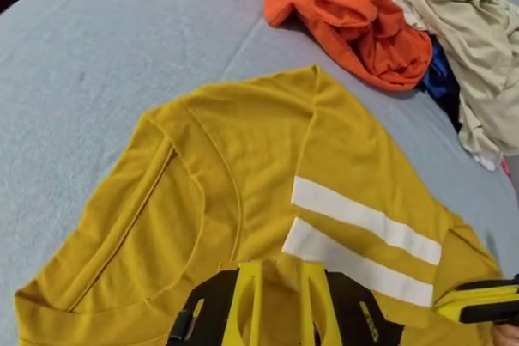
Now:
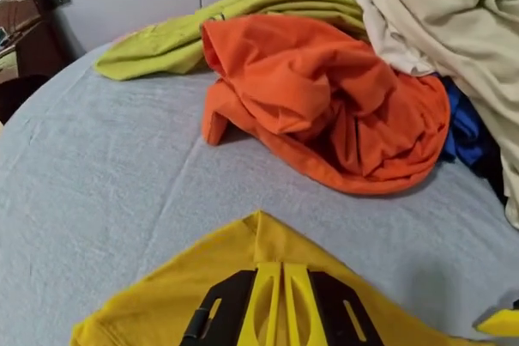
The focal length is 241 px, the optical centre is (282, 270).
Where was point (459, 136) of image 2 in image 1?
[433, 74]
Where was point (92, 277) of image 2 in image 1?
[168, 80]
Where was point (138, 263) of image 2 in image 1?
[218, 77]
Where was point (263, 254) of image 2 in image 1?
[322, 91]
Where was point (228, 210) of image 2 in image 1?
[289, 65]
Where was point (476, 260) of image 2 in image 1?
[439, 154]
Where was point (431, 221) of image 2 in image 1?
[412, 119]
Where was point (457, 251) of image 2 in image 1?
[428, 142]
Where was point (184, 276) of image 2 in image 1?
[268, 86]
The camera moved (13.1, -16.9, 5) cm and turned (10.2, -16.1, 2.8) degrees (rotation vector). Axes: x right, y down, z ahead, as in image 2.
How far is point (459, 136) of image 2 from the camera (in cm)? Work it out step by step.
Match in image 1: (433, 74)
Lens distortion: too large to triangulate
Depth ≈ 26.3 cm
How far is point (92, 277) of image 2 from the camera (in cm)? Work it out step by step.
Match in image 1: (168, 80)
Lens distortion: too large to triangulate
Depth ≈ 20.8 cm
